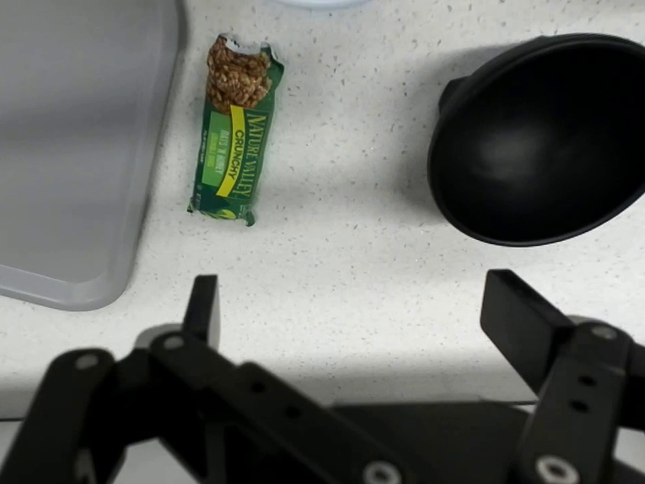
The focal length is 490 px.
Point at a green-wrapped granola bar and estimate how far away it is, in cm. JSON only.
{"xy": [246, 71], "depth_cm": 28.6}
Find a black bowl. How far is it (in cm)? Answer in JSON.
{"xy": [557, 132], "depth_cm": 30.1}
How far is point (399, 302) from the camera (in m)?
0.416
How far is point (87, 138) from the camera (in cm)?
33.6
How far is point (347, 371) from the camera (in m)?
0.478
